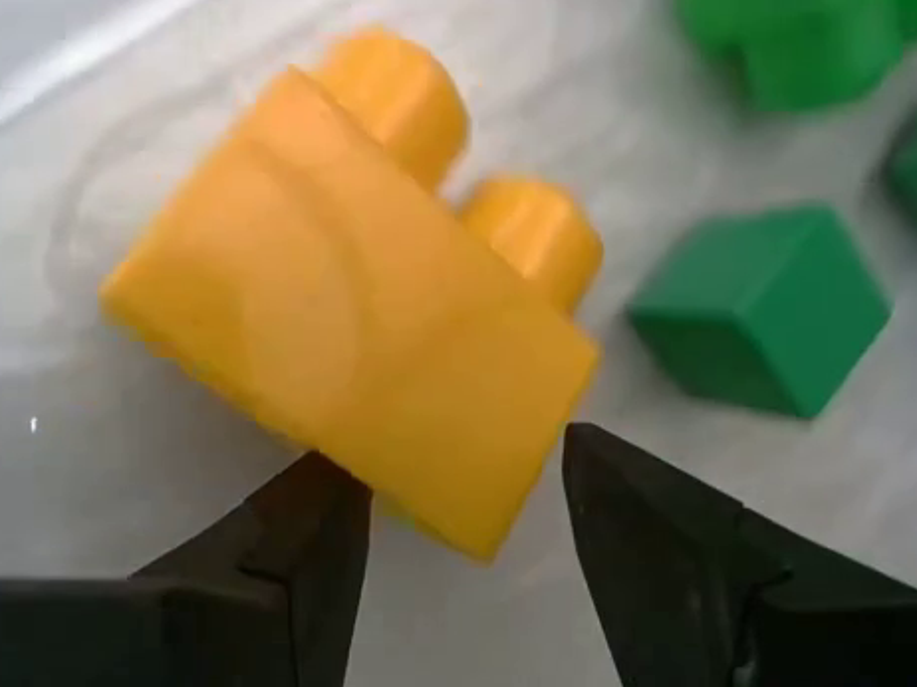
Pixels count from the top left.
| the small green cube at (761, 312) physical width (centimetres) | 4.3 |
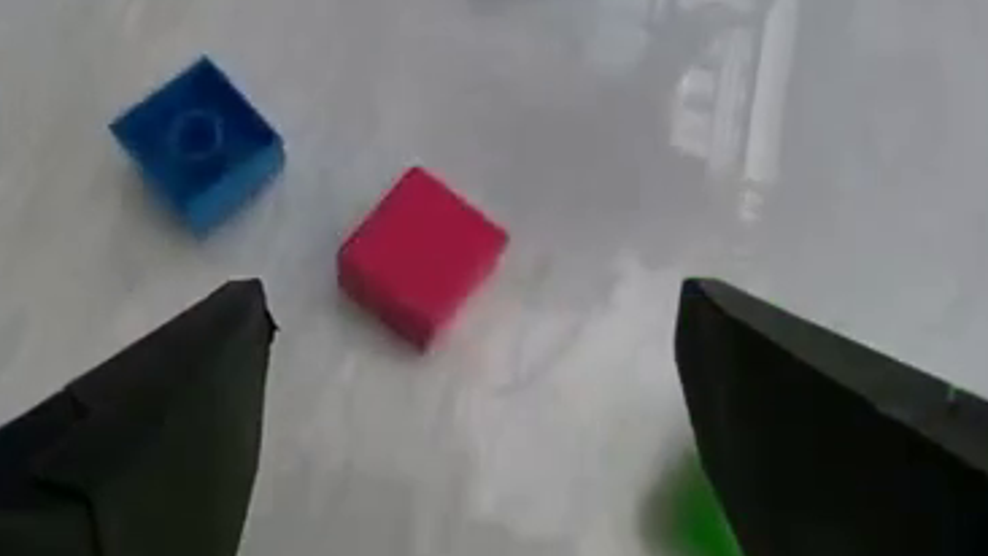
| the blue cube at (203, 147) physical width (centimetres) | 3.3 |
